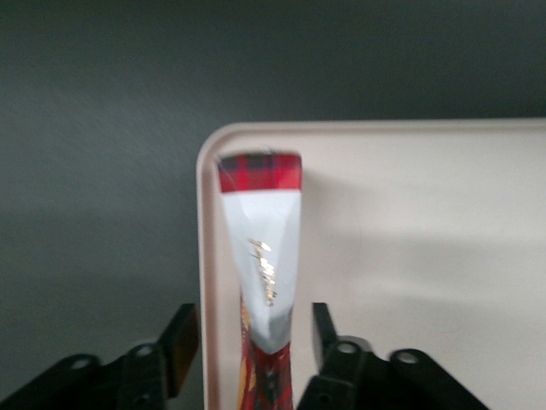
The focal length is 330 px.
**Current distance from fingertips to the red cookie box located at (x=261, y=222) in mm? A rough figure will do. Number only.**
49

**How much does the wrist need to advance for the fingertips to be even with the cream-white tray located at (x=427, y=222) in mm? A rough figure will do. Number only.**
96

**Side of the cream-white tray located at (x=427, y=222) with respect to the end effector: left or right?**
right

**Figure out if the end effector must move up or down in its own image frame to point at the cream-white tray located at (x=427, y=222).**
up

